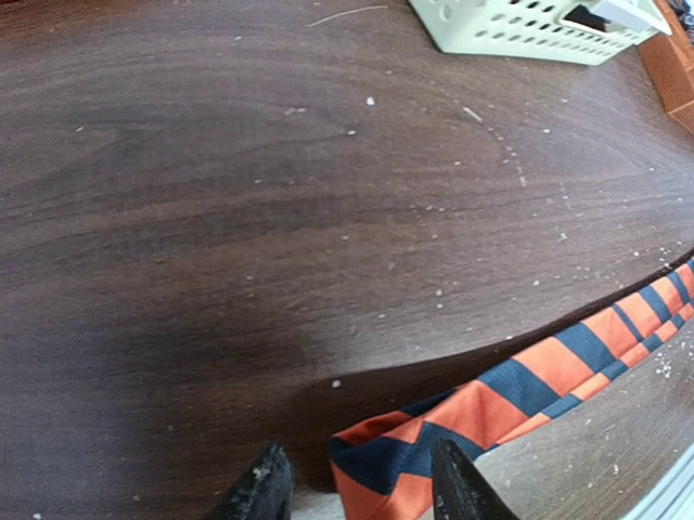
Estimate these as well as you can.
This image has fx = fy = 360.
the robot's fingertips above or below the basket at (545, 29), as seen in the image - Below.
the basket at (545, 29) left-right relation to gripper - Right.
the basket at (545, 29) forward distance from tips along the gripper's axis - 151 mm.
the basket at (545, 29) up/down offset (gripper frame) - 148 mm up.
